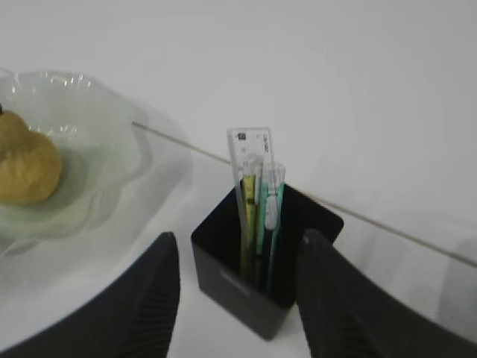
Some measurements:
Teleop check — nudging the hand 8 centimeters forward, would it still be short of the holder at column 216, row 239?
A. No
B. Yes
B. Yes
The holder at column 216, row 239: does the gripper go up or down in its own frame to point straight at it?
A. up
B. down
B. down
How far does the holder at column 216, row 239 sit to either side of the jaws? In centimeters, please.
Left 1.2 centimeters
